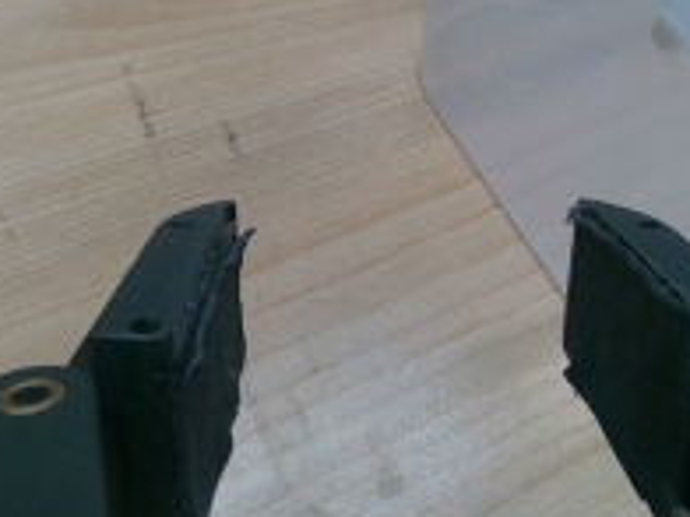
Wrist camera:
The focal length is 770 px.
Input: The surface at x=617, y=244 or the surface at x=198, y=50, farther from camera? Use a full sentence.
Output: Ranking the surface at x=617, y=244 and the surface at x=198, y=50 by depth, the farther comes out as the surface at x=198, y=50.
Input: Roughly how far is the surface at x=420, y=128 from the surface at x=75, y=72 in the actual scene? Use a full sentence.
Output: Going straight from the surface at x=420, y=128 to the surface at x=75, y=72 covers 0.103 meters.
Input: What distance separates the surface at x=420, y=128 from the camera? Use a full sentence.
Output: By my estimate, the surface at x=420, y=128 is 0.214 meters from the camera.
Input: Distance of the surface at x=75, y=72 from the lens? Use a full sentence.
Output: The surface at x=75, y=72 has a depth from the camera of 0.222 meters.
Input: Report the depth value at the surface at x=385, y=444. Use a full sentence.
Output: Relative to the camera, the surface at x=385, y=444 sits at a depth of 0.172 meters.
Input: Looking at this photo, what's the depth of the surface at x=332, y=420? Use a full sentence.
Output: The camera's distance to the surface at x=332, y=420 comes out to 0.174 meters.
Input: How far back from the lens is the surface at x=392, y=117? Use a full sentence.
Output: The camera depth at the surface at x=392, y=117 is 0.216 meters.
